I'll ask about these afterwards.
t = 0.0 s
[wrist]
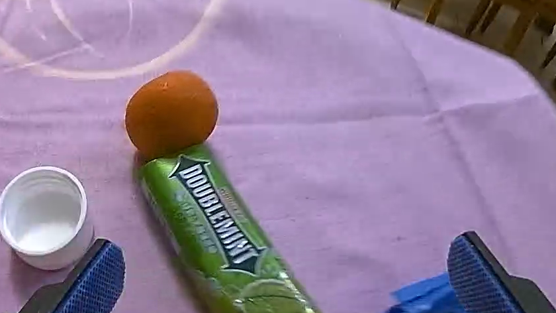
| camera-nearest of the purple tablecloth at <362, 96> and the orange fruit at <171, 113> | The orange fruit |
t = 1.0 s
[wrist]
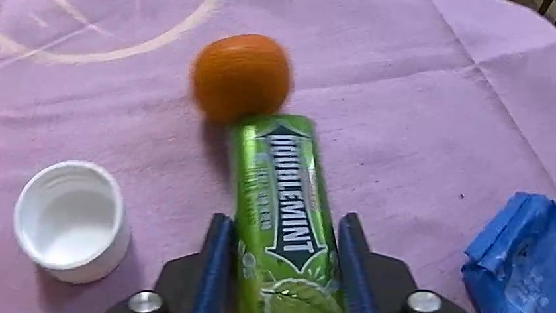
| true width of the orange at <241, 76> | 1.4 inches |
